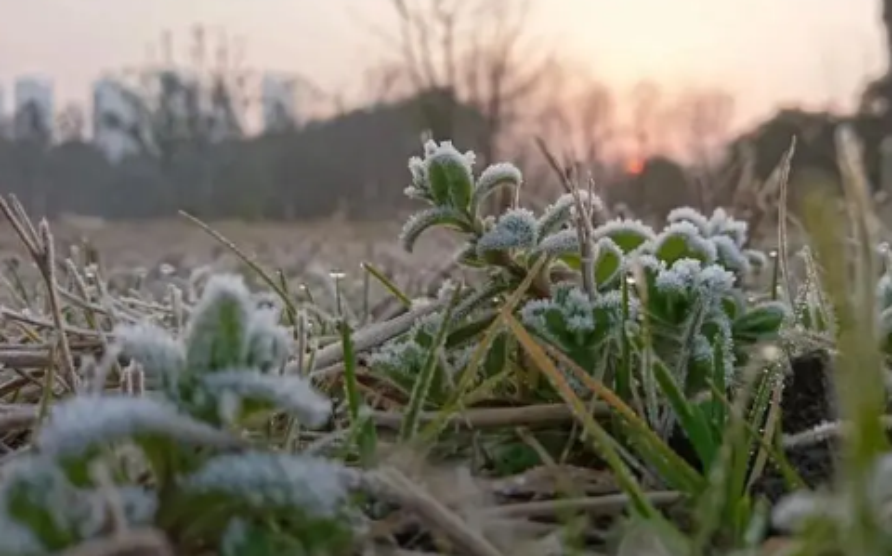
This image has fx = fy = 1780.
For the green leaf at pixel (688,415), the width is 0.2 inches.
Relative to the camera, the frost-covered plant at pixel (599,287) sits at a depth of 17.6 inches.
The camera sees the green leaf at pixel (688,415) at a depth of 14.6 inches.
The estimated length of the frost-covered plant at pixel (599,287) is 3.7 inches.
